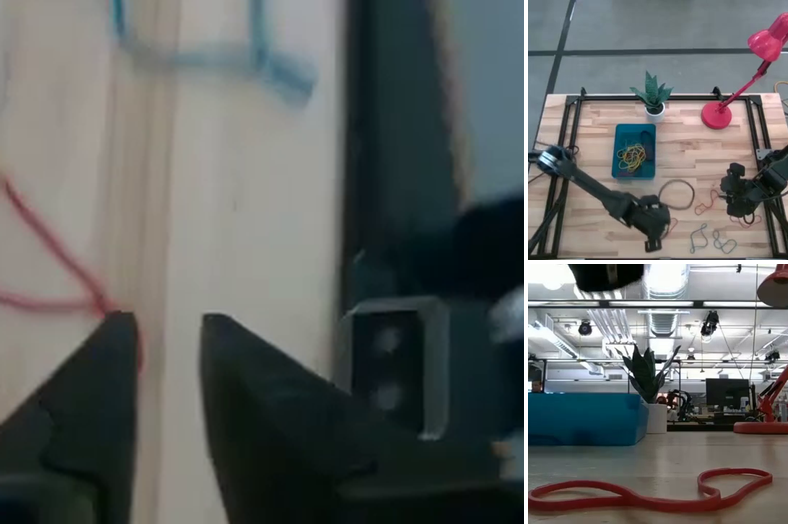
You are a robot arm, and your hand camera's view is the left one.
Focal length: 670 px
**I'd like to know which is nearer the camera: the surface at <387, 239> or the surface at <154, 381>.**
The surface at <154, 381>

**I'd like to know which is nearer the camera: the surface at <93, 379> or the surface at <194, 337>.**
The surface at <93, 379>

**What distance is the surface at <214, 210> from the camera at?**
About 25.7cm

